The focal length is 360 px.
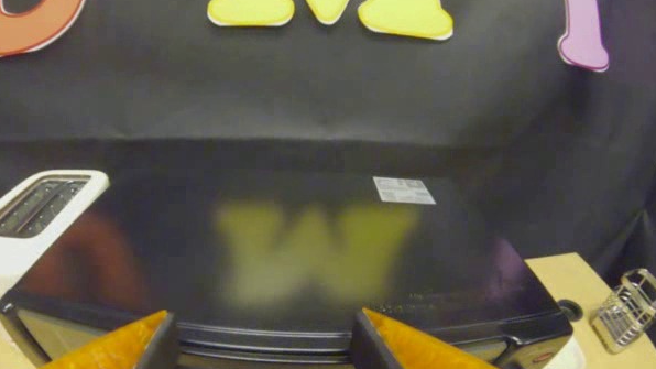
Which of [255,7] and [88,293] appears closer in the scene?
[88,293]

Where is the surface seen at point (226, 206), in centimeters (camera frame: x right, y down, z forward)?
(-7.4, 1.9, 25.1)

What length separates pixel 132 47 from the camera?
403 mm

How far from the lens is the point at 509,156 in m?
0.57

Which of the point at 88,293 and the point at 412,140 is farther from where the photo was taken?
the point at 412,140

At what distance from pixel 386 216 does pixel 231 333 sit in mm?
154

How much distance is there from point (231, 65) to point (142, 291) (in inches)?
15.13

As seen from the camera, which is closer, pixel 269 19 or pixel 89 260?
pixel 89 260

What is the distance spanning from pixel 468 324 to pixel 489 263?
0.214 ft

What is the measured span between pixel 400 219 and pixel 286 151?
28.2 cm

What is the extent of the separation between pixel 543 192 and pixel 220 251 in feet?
2.13

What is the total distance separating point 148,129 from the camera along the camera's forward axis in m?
0.45

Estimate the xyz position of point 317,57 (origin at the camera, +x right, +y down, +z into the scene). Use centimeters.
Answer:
(-0.9, -20.0, 46.2)

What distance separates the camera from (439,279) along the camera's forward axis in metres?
0.19

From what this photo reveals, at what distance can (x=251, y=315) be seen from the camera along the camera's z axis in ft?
0.51

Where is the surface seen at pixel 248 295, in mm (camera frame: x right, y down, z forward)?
(-38, 64, 167)

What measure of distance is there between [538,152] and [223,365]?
642mm

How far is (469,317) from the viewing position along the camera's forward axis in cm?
16.3

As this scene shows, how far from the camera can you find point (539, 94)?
1.715 feet

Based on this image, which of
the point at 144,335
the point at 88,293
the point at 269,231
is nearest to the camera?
the point at 144,335

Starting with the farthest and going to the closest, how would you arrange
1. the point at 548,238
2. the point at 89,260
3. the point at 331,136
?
the point at 548,238, the point at 331,136, the point at 89,260

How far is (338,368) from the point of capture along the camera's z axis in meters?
0.14

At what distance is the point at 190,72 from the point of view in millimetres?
437
